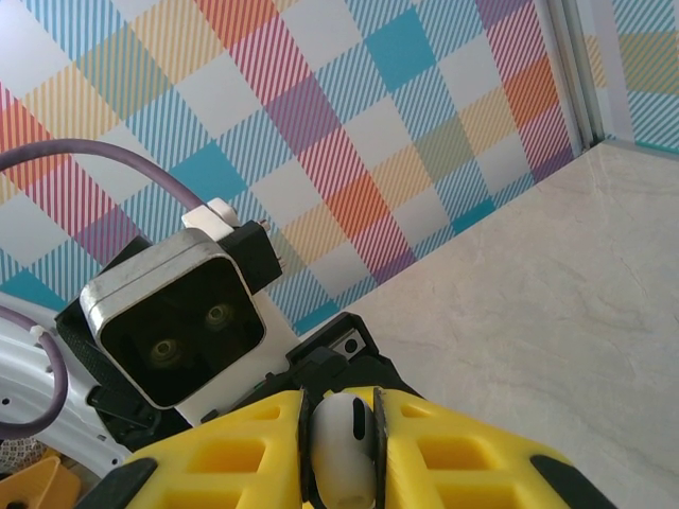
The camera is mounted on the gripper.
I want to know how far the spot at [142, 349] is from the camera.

About 116 mm from the camera.

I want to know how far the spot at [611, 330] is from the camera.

About 443 mm from the camera.

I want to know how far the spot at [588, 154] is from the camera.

About 689 mm from the camera.

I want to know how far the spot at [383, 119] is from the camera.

About 657 mm from the camera.

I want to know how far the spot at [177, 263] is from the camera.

About 117 mm from the camera.

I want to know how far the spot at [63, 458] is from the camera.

About 776 mm from the camera.

